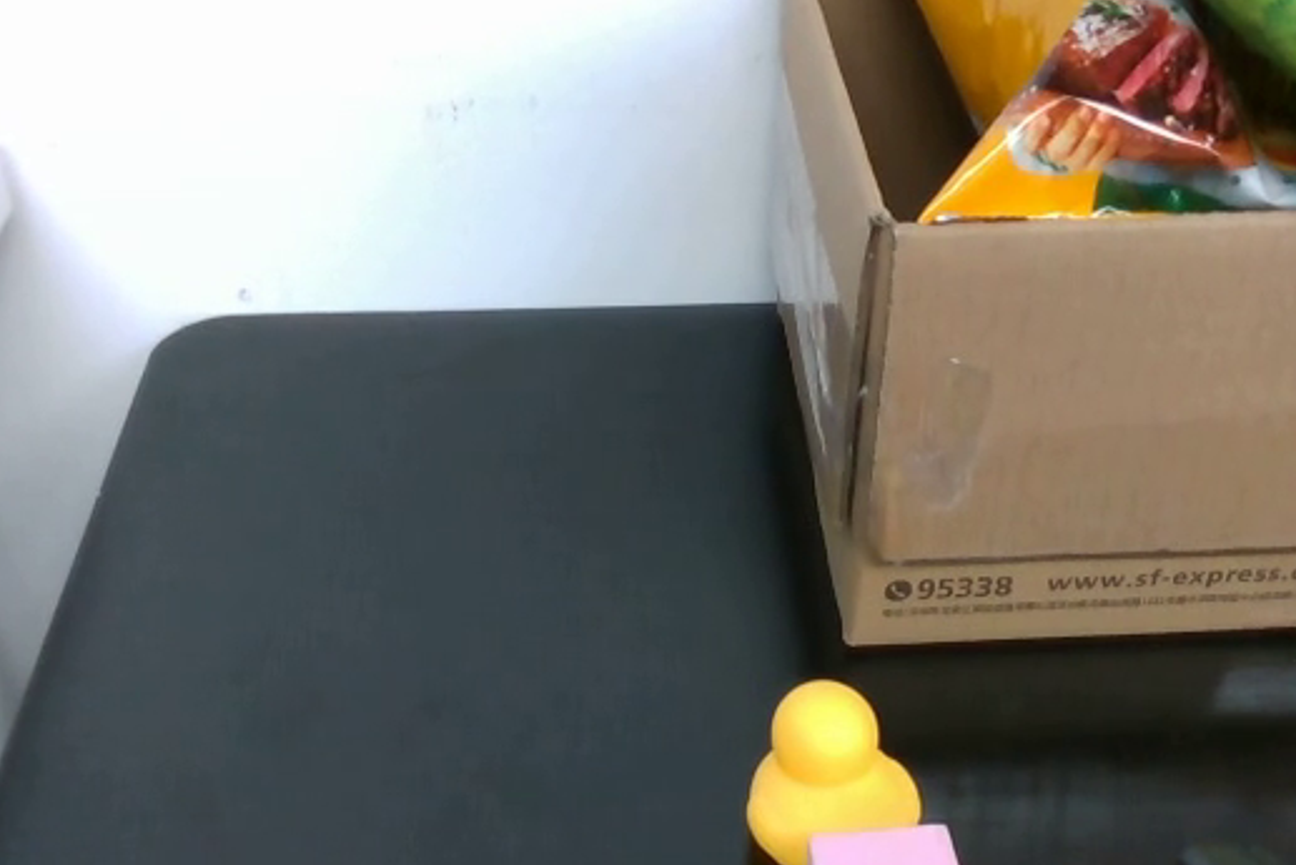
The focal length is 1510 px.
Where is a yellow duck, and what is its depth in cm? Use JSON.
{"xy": [828, 778], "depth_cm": 40.2}
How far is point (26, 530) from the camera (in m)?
0.684
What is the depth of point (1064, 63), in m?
0.384
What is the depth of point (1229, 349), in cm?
40.8
